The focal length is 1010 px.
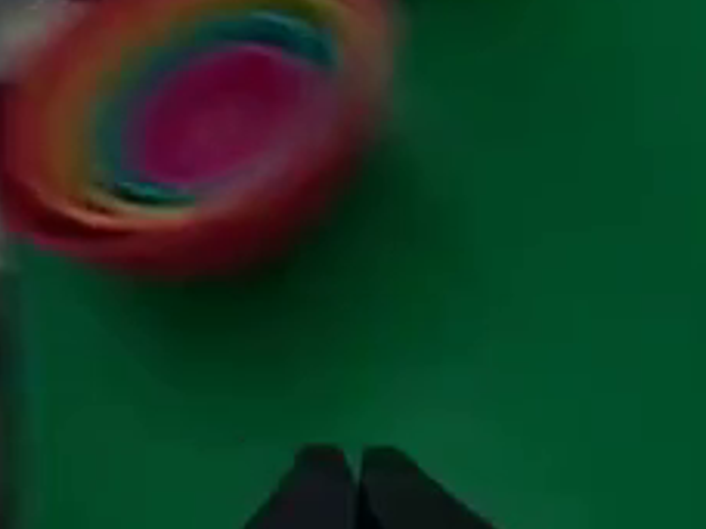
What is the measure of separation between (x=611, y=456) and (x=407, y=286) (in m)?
0.16

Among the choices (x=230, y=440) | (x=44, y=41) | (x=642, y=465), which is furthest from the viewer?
(x=44, y=41)

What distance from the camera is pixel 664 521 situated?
47.0 cm

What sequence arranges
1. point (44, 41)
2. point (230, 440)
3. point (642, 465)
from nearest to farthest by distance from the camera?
1. point (642, 465)
2. point (230, 440)
3. point (44, 41)

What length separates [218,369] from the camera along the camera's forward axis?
0.61m

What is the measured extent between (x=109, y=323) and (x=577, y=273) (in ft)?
0.99

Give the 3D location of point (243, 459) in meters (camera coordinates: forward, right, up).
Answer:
(0.564, -0.063, -0.111)

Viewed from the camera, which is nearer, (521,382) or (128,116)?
(521,382)

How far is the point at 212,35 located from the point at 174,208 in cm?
16.9

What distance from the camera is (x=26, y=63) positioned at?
0.67 metres

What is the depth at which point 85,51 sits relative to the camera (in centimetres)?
66.6

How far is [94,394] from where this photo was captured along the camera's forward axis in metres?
0.63

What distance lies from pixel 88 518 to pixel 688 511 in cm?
32.6

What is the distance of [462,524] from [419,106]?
0.62 m

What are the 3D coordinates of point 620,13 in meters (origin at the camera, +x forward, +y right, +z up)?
(0.677, 0.170, 0.160)

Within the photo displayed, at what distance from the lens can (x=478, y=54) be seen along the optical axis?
2.293 ft

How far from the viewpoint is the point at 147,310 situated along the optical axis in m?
0.66

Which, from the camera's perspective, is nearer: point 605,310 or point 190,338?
point 605,310

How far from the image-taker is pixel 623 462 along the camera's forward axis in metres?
0.49

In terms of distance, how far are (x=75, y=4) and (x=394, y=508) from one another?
0.67 meters

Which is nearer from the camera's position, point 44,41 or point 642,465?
point 642,465

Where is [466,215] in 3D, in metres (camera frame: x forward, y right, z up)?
(0.618, 0.066, 0.029)

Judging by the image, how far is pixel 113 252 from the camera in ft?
1.82
